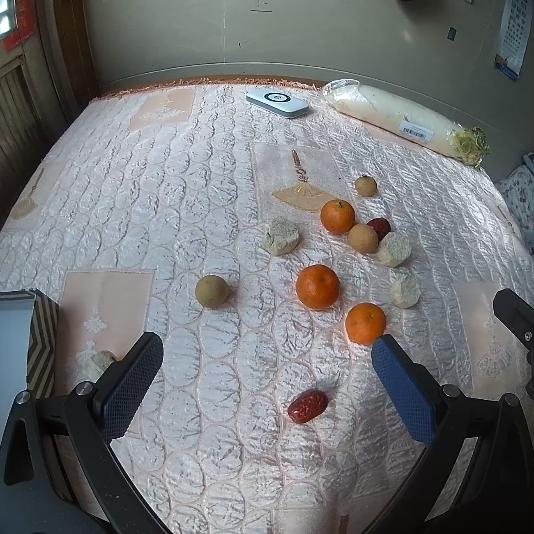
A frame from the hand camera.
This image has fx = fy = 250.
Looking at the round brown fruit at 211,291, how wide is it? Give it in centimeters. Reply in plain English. The physical width of the round brown fruit at 211,291 comes out to 2.4cm.
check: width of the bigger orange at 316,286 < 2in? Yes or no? yes
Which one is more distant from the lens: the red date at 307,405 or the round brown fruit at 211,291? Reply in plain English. Given the red date at 307,405 and the round brown fruit at 211,291, the farther one from the lens is the round brown fruit.
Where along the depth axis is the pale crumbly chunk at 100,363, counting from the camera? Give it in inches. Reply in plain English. Along the camera's viewing axis, the pale crumbly chunk at 100,363 is 5.4in out.
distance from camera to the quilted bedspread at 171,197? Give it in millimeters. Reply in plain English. Seen from the camera, the quilted bedspread at 171,197 lies at a depth of 241mm.
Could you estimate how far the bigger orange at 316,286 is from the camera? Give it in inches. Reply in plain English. The bigger orange at 316,286 lies at roughly 7.1in from the camera.
